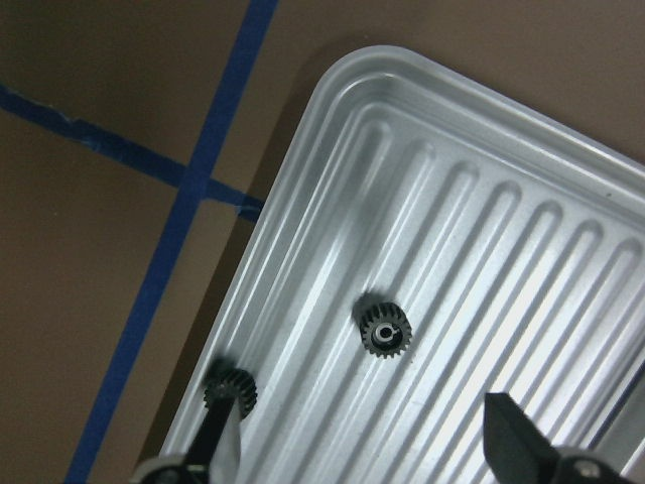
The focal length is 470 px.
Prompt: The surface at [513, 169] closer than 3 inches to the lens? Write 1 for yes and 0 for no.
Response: 0

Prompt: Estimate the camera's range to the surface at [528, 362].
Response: around 212 millimeters

